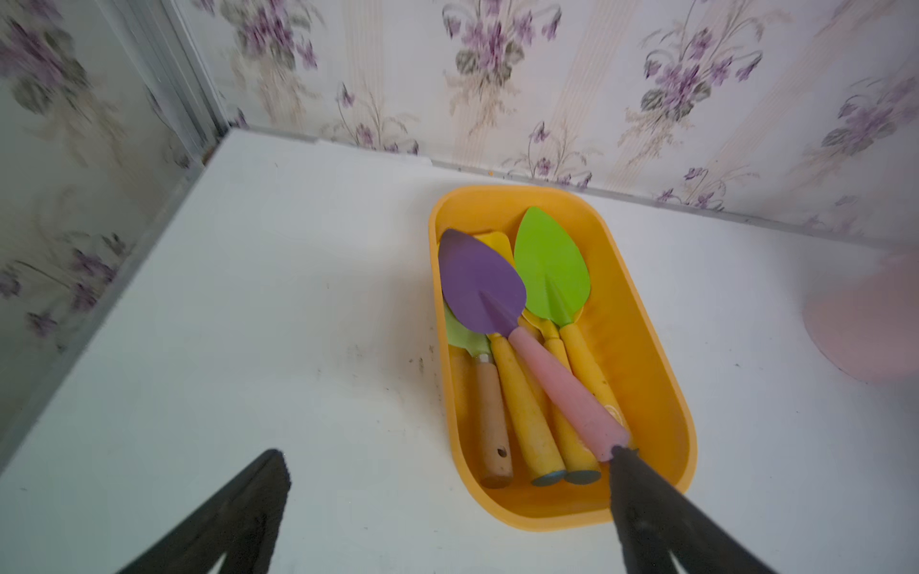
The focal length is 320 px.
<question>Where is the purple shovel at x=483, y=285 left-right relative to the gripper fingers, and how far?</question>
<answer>26 mm to the right, more or less.</answer>
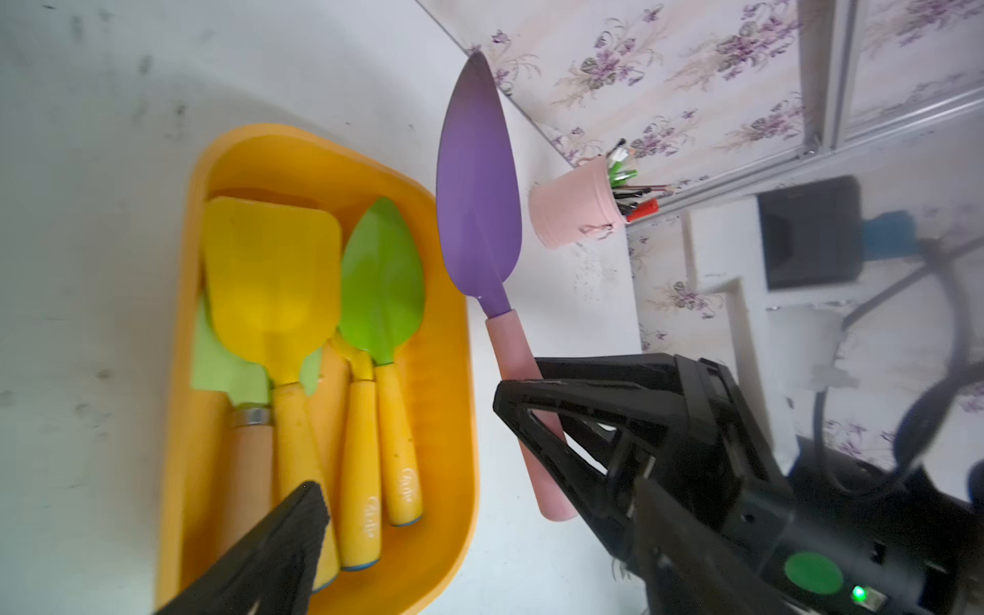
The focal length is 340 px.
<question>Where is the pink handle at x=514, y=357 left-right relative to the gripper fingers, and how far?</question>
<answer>13 mm to the right, more or less.</answer>
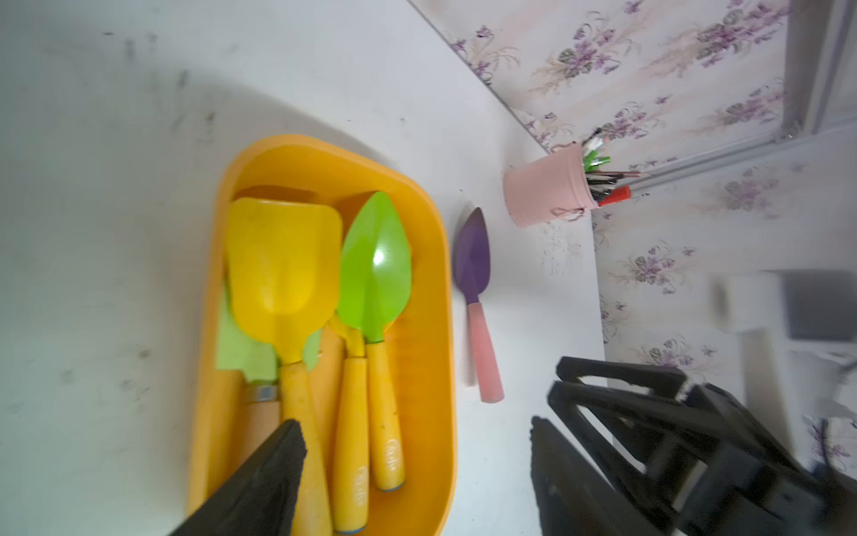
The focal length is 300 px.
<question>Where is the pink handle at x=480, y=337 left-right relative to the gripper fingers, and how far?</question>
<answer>65 mm to the right, more or less.</answer>
